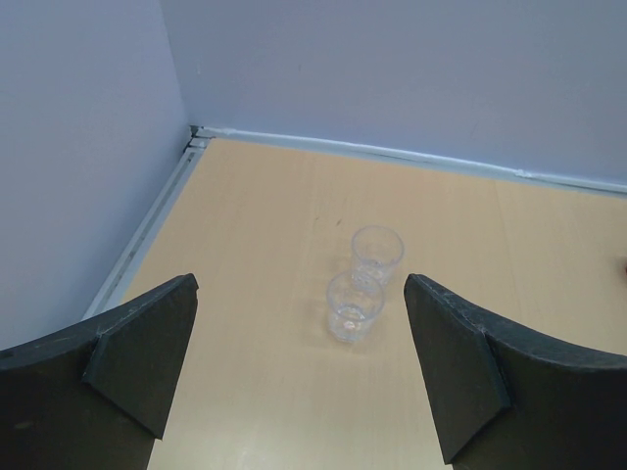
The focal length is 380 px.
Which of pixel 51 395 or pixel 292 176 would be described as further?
pixel 292 176

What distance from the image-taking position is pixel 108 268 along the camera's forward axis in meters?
0.525

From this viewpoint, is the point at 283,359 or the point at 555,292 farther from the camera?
the point at 555,292

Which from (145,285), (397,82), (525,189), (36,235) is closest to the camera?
(36,235)

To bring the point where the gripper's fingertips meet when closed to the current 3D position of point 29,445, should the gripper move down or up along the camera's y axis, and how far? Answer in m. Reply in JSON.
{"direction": "down", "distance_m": 0.019}

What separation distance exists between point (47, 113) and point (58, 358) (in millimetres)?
420

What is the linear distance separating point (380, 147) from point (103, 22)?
44.7cm

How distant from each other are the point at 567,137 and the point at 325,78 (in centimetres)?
40.3

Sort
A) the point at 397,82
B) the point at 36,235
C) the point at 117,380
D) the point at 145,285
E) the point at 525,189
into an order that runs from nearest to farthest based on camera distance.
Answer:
1. the point at 117,380
2. the point at 36,235
3. the point at 145,285
4. the point at 397,82
5. the point at 525,189

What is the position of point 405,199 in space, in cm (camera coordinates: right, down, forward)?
(14.1, -6.6, 60.9)

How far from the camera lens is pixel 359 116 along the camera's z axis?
64.9 centimetres

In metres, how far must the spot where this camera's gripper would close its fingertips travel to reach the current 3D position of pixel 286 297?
0.341

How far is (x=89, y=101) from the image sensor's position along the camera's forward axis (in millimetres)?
447

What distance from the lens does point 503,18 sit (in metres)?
0.501

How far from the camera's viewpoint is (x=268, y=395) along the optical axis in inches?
16.08

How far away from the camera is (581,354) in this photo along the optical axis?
7.1 centimetres

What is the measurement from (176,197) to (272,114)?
0.733 feet

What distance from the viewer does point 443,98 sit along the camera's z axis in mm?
600

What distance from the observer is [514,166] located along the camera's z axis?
674mm

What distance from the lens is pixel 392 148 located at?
686 millimetres

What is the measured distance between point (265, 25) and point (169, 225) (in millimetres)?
325

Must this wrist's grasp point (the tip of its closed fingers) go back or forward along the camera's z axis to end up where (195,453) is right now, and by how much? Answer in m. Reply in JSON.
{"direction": "forward", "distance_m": 0.220}

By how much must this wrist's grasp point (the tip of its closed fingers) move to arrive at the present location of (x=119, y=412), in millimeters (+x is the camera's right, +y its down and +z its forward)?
(-42, 26, -57)

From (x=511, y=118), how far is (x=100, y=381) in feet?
2.212

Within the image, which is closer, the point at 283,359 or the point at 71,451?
the point at 71,451

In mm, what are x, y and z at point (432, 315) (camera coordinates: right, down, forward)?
(37, 24, 121)

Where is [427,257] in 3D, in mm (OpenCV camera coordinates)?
(156, 23, 537)
